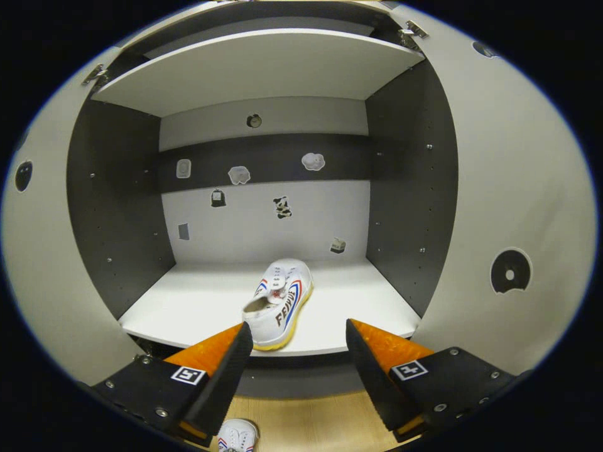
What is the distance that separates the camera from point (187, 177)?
38.7 centimetres

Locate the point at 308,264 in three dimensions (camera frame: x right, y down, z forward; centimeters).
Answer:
(1.6, 10.6, 47.5)

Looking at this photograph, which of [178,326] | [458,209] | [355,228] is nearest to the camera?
[458,209]

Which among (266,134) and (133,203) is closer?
(133,203)

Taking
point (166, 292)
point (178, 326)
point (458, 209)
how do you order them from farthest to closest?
1. point (166, 292)
2. point (178, 326)
3. point (458, 209)

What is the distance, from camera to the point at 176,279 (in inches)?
15.15

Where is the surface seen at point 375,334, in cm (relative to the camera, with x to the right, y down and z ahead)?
(5.1, 8.3, 11.0)

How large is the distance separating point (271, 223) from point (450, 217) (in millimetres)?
356

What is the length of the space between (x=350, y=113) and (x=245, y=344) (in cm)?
49.7

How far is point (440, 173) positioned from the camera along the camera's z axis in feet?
0.67

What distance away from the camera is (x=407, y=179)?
0.937ft

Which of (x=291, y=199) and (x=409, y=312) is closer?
(x=409, y=312)

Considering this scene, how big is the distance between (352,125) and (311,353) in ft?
1.63

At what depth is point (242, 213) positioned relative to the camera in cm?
43.2

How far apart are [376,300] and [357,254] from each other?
0.19m

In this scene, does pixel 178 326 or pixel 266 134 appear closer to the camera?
pixel 178 326

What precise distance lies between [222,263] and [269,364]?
1.042 feet

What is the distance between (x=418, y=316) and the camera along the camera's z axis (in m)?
0.26

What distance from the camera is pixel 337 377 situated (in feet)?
1.07

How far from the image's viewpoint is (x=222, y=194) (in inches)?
16.23

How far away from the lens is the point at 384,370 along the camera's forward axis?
0.07m

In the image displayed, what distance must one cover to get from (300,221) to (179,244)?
0.31 meters

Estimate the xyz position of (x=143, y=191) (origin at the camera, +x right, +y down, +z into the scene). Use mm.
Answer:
(-337, -88, 323)
